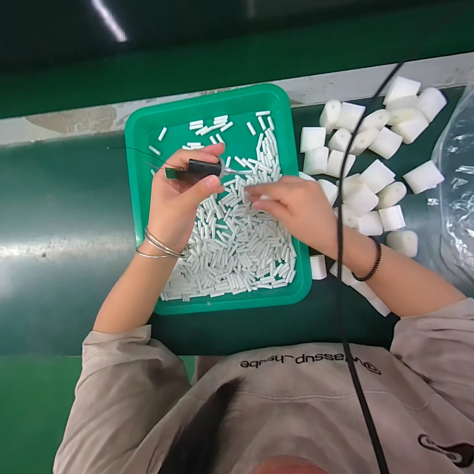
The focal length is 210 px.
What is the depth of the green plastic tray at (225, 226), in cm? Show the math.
Endpoints: (204, 95), (231, 310)
True size ~ 34.1 cm
Size in pixels = sqrt((231 - 204)**2 + (310 - 95)**2) = 217 px
Distance from the camera = focal length * true size / size in pixels = 210 * 34.1 / 217 = 33.0 cm
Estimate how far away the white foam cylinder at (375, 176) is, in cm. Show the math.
Endpoints: (368, 186), (388, 168)
True size ~ 4.0 cm
Size in pixels = sqrt((388 - 368)**2 + (186 - 168)**2) = 27 px
Distance from the camera = focal length * true size / size in pixels = 210 * 4.0 / 27 = 31.1 cm
